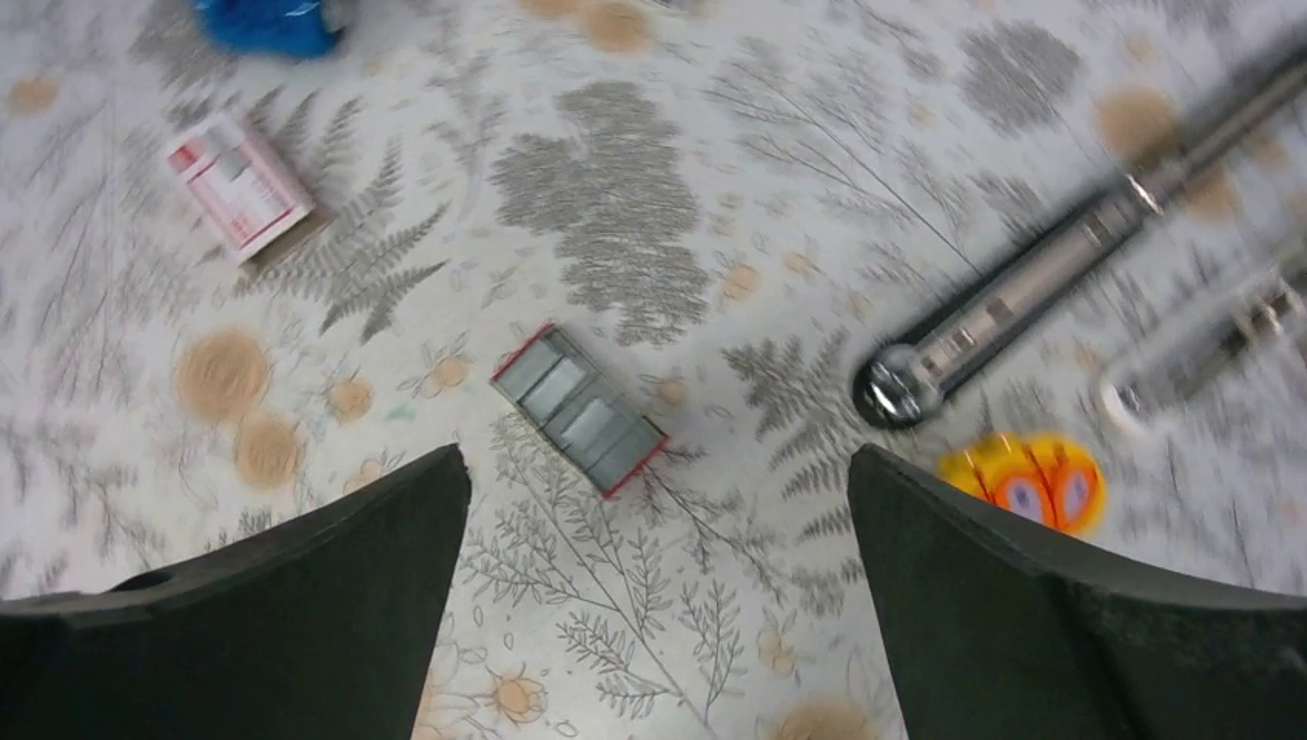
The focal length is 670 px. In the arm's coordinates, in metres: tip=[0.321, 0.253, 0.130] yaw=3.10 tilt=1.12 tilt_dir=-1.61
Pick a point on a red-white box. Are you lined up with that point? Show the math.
Red-white box: pixel (247, 191)
Going straight down, the gripper lands at: (657, 498)
Error right in the picture ≈ -0.176 m
Error up in the picture ≈ 0.128 m
Picture right, in the arm's axes = (cos(yaw), sin(yaw)) = (cos(3.10), sin(3.10)) = (-0.999, 0.042)
Picture up, in the arm's axes = (-sin(yaw), cos(yaw)) = (-0.042, -0.999)
Move = error right * picture right + error up * picture up = -0.176 * (-0.999, 0.042) + 0.128 * (-0.042, -0.999) = (0.170, -0.135) m
New position = tip + move = (0.321, 0.253) + (0.170, -0.135) = (0.491, 0.118) m
Distance to move = sqrt(0.170^2 + (-0.135)^2) = 0.217 m
Lined up (within 0.02 m)? 0.217 >= 0.02, so no
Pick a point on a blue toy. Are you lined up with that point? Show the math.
Blue toy: pixel (305, 42)
Going straight down, the gripper lands at: (657, 498)
Error right in the picture ≈ -0.159 m
Error up in the picture ≈ 0.201 m
Picture right, in the arm's axes = (cos(yaw), sin(yaw)) = (cos(3.10), sin(3.10)) = (-0.999, 0.042)
Picture up, in the arm's axes = (-sin(yaw), cos(yaw)) = (-0.042, -0.999)
Move = error right * picture right + error up * picture up = -0.159 * (-0.999, 0.042) + 0.201 * (-0.042, -0.999) = (0.150, -0.207) m
New position = tip + move = (0.321, 0.253) + (0.150, -0.207) = (0.471, 0.046) m
Distance to move = sqrt(0.150^2 + (-0.207)^2) = 0.256 m
Lined up (within 0.02 m)? 0.256 >= 0.02, so no
